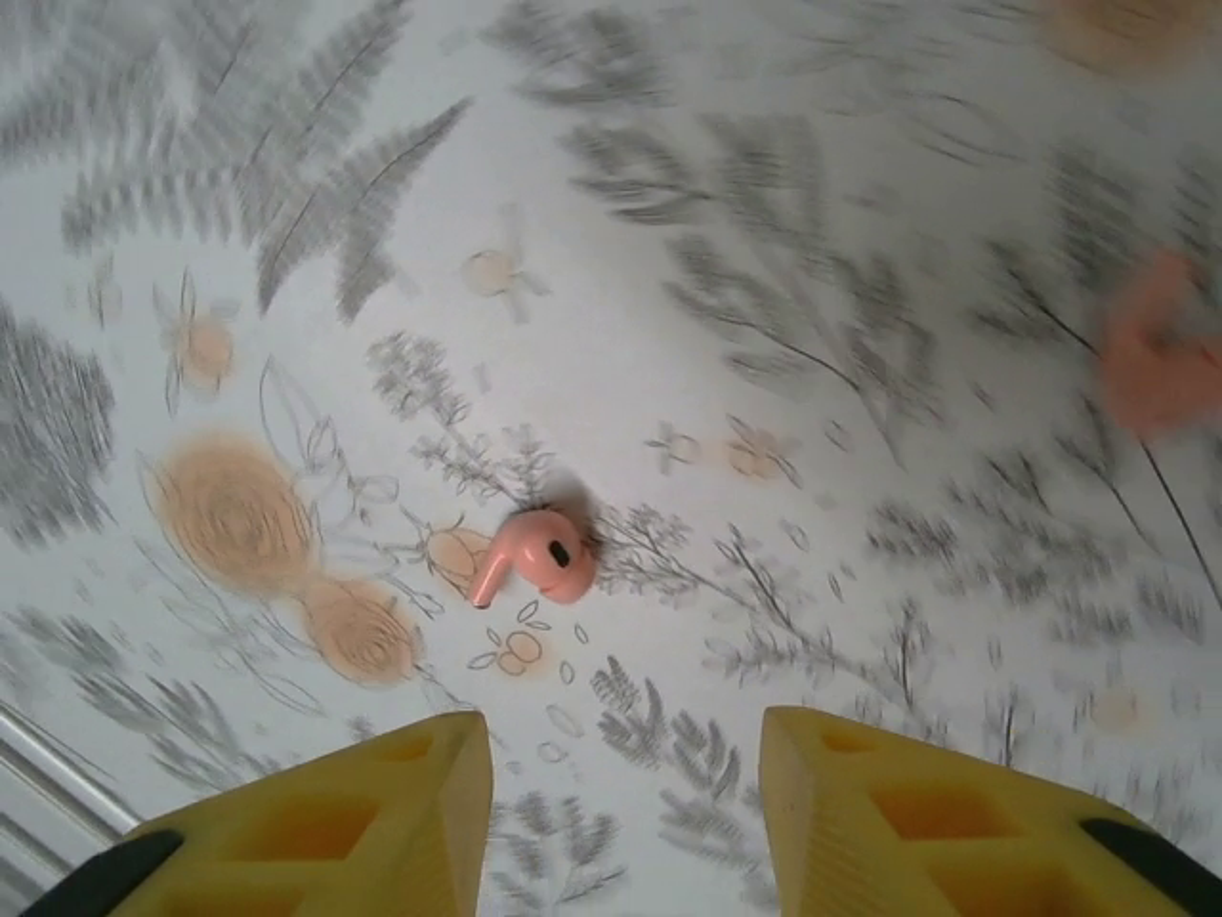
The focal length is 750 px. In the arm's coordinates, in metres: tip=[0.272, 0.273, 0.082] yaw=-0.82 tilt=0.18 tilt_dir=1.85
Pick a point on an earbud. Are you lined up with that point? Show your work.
Earbud: at (541, 543)
Going straight down, the gripper lands at: (673, 510)
Gap right in the image: about -0.026 m
Gap up in the image: about -0.003 m
Image right, in the arm's axes = (cos(yaw), sin(yaw)) = (cos(-0.82), sin(-0.82)) = (0.682, -0.731)
Image up, in the arm's axes = (-sin(yaw), cos(yaw)) = (0.731, 0.682)
Move = gap right * image right + gap up * image up = -0.026 * (0.682, -0.731) + (-0.003) * (0.731, 0.682) = (-0.020, 0.017) m
Goal = tip + move = (0.272, 0.273) + (-0.020, 0.017) = (0.252, 0.290) m
Distance to move = sqrt((-0.020)^2 + 0.017^2) = 0.026 m
Lined up (within 0.02 m)? 0.026 >= 0.02, so no
